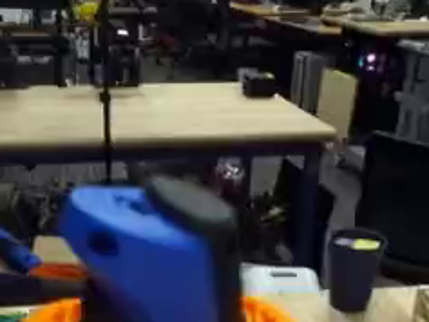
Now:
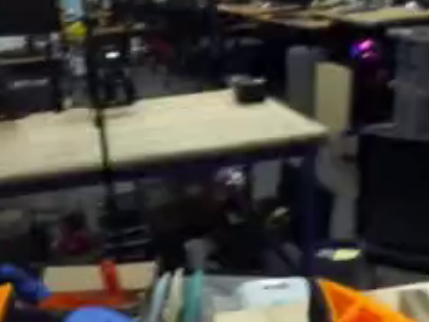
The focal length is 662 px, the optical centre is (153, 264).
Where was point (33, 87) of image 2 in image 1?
[35, 62]
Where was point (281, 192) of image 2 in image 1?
[277, 192]
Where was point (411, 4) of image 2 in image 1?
[424, 19]
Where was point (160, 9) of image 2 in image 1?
[170, 0]
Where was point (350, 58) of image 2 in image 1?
[356, 68]
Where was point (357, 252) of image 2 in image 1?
[378, 244]
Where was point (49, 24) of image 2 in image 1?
[58, 1]
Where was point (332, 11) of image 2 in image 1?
[344, 18]
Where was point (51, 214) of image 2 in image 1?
[40, 191]
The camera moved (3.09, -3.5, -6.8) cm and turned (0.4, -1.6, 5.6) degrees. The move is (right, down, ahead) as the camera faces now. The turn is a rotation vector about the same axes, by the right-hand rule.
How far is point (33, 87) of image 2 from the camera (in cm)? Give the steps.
In image 1: (35, 62)
Lens distortion: small
Corrected for the turn = (35, 62) rotated by (-0.4, 1.6, -5.6) degrees = (35, 80)
Disparity in y = 80 − 87 = -7 px, too small to triangulate
Depth by eye ≈ 449.3 cm
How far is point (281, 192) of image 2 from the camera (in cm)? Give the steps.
In image 1: (277, 192)
Lens distortion: small
Corrected for the turn = (277, 192) rotated by (-0.4, 1.6, -5.6) degrees = (289, 184)
Disparity in x = 289 − 281 = 8 px, too small to triangulate
Depth by eye ≈ 285.0 cm
